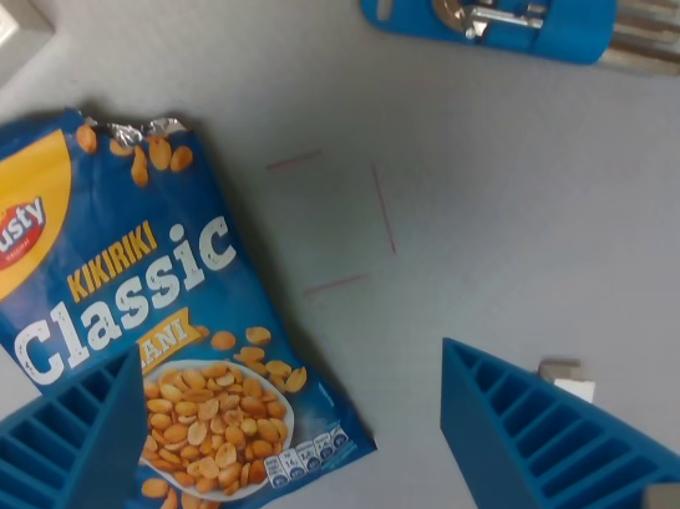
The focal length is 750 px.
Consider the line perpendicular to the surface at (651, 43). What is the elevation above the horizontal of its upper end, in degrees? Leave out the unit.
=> 81
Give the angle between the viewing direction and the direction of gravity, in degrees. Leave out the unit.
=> 16
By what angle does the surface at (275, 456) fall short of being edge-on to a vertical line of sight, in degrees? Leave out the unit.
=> 82
